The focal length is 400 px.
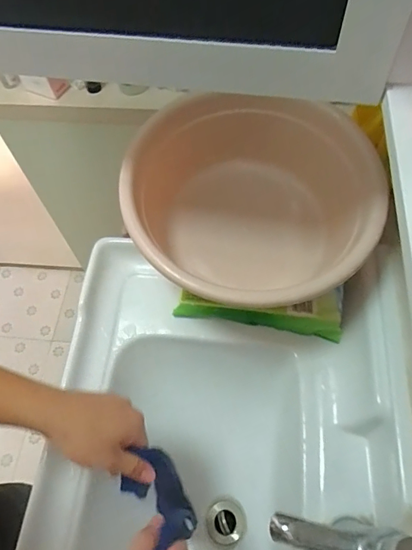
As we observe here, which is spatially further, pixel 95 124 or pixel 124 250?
pixel 95 124

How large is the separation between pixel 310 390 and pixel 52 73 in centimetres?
53.4

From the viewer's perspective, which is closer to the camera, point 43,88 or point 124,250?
point 124,250

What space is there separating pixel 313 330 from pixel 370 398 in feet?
0.401

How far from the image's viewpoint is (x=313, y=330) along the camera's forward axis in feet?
2.029

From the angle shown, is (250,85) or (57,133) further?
(57,133)

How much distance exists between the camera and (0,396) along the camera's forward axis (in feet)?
1.234

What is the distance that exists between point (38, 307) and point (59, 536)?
1137 mm

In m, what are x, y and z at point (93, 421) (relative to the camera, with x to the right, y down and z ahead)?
(-0.112, 0.146, 0.404)

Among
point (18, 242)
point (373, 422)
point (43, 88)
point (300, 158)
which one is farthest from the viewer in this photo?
point (18, 242)

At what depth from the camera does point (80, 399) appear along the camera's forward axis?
16.26 inches

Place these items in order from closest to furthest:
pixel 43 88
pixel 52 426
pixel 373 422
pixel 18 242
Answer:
pixel 52 426 → pixel 373 422 → pixel 43 88 → pixel 18 242

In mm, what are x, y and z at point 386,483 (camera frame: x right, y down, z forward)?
(228, 262, 510)

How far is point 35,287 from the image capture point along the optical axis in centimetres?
156.2

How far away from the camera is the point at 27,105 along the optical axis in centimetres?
83.1

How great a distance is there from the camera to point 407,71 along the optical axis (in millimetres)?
353

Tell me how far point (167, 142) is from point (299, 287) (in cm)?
31.0

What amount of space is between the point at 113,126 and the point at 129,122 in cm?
3.6

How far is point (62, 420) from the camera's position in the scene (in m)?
0.385

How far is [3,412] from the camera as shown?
1.233 ft

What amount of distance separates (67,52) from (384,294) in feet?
1.622

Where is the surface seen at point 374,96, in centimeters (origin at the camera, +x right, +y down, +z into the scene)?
(15.6, -16.5, 37.4)

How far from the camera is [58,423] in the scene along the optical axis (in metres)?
0.382
